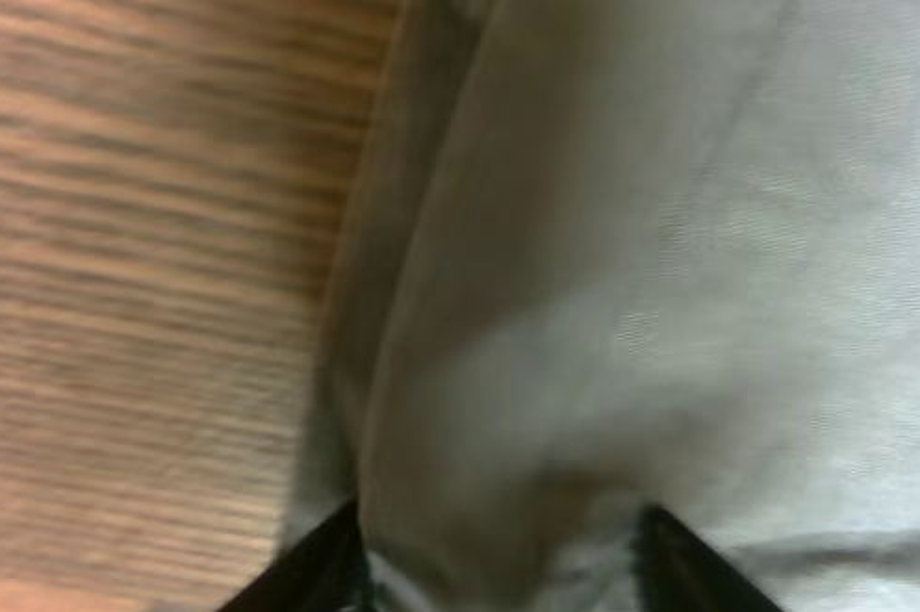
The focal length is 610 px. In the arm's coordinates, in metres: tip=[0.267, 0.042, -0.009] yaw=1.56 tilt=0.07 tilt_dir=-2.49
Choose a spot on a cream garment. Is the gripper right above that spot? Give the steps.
Cream garment: at (739, 190)
Going straight down, the gripper lands at: (506, 533)
Gap right in the image: about 0.028 m
Gap up in the image: about 0.054 m
Image right, in the arm's axes = (cos(yaw), sin(yaw)) = (cos(1.56), sin(1.56)) = (0.011, 1.000)
Image up, in the arm's axes = (-sin(yaw), cos(yaw)) = (-1.000, 0.011)
Move = gap right * image right + gap up * image up = 0.028 * (0.011, 1.000) + 0.054 * (-1.000, 0.011) = (-0.054, 0.029) m
Goal = tip + move = (0.267, 0.042) + (-0.054, 0.029) = (0.213, 0.071) m
Length of the move = sqrt((-0.054)^2 + 0.029^2) = 0.061 m
Lined up (within 0.02 m)? 0.061 >= 0.02, so no
